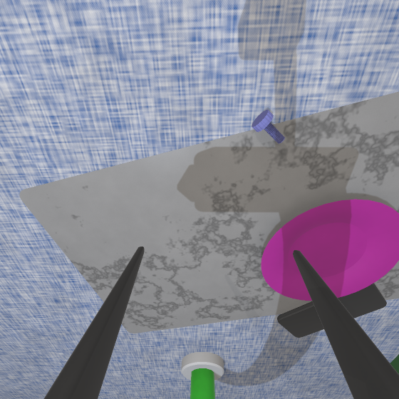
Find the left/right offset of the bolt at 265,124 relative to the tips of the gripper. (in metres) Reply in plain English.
Measured sideways from the fingers, the position of the bolt at 265,124 is 0.041 m right.
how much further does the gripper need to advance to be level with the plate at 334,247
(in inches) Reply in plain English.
The gripper's remaining advance to be level with the plate at 334,247 is 3.8 in.
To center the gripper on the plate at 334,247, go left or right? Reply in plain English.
With respect to the fingers, the plate at 334,247 is located on the right.
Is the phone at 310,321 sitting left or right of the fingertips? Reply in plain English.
The phone at 310,321 is positioned to the gripper's right.
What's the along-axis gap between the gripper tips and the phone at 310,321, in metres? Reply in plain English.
The fingertips would come level with the phone at 310,321 after a forward move of 0.095 m.
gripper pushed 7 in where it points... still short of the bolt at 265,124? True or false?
false
